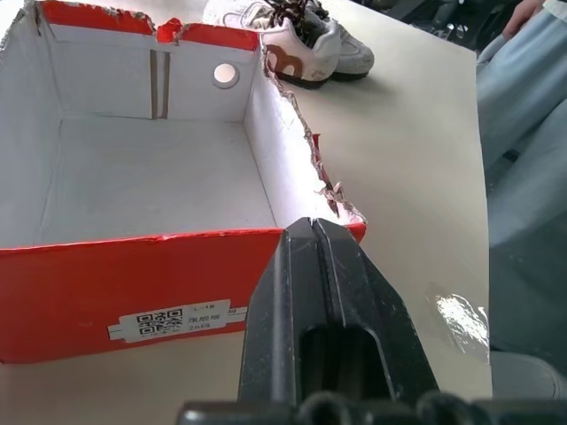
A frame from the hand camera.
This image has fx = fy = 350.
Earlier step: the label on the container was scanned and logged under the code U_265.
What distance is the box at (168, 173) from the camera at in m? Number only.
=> 0.223
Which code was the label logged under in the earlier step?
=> U_265
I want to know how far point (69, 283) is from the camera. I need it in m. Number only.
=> 0.105
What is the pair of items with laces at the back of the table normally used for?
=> They are shoes, which are worn on the feet for walking.
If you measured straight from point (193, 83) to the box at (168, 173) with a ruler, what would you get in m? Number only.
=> 0.069
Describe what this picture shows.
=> A black gripper is in front of an open, empty red box with torn edges on a pale table, with a pair of sneakers behind it and a person in light blue trousers seated at the right.
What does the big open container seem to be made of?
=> It seems to be made of cardboard.
